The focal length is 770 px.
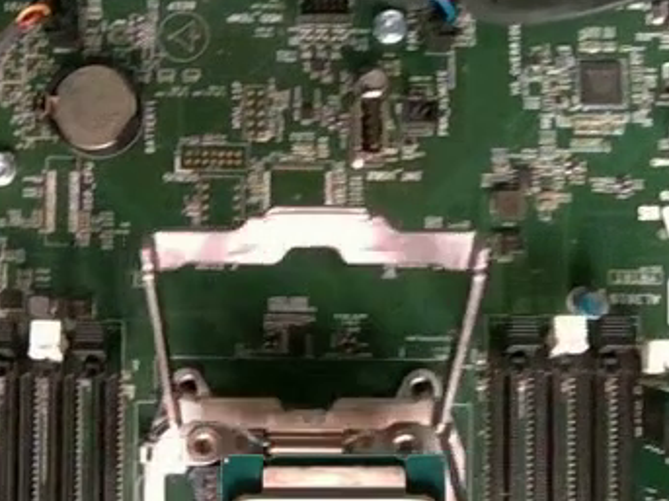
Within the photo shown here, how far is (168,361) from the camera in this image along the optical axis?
0.544 feet

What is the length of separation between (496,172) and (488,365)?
0.047 metres

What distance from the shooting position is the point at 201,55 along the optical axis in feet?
0.613

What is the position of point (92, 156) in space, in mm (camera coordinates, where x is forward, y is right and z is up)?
(184, -59, 23)

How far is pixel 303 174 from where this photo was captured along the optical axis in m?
0.187

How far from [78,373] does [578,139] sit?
13.2cm

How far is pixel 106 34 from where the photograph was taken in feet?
0.609

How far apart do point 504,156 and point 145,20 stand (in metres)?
0.094

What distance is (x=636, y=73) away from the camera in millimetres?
193

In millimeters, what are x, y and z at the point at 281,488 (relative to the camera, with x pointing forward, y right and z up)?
(150, -10, -46)

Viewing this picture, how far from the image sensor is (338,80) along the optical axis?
189mm

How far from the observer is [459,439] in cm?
18.6

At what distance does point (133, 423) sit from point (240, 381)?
28 mm

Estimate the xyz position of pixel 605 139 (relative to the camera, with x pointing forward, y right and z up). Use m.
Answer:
(0.192, 0.066, 0.027)

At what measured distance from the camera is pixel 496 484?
184mm

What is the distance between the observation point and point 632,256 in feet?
0.628

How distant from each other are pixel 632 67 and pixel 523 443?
0.312 feet
